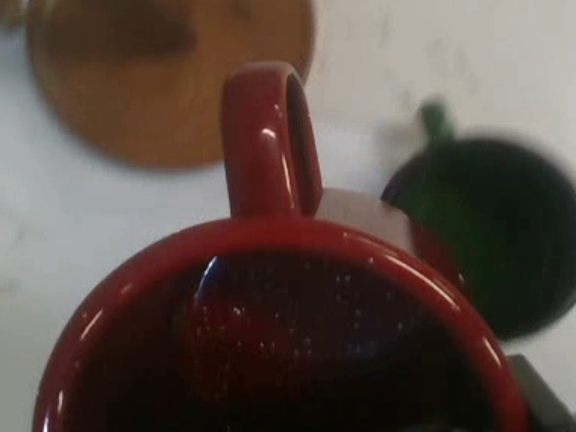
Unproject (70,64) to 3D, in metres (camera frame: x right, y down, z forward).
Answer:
(-0.108, -0.076, 0.469)

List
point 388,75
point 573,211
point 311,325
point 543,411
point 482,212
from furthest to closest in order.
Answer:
point 388,75, point 482,212, point 573,211, point 311,325, point 543,411

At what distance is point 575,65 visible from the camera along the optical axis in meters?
0.444

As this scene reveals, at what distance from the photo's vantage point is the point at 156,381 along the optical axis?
0.201 m

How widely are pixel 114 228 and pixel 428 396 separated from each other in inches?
11.71

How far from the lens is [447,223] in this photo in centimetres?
42.2

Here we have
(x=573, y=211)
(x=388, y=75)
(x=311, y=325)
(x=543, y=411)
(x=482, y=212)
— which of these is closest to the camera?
(x=543, y=411)

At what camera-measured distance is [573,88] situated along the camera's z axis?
444mm

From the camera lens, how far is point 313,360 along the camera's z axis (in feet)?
0.681

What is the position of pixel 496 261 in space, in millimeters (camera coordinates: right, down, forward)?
(95, 21, 416)

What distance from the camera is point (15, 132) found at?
485mm

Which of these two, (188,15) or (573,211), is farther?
(188,15)

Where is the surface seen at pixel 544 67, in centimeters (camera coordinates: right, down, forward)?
(12.5, -7.2, 44.7)

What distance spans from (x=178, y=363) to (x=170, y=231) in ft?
0.866

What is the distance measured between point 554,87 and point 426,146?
105 mm

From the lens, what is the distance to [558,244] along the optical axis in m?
0.375

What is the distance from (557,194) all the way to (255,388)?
0.200 m

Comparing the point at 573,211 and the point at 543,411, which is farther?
the point at 573,211

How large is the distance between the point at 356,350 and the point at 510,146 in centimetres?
18.4

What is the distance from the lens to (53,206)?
18.82 inches

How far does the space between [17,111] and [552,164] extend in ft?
0.908

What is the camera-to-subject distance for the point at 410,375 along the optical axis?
0.203 m

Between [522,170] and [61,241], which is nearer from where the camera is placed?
[522,170]
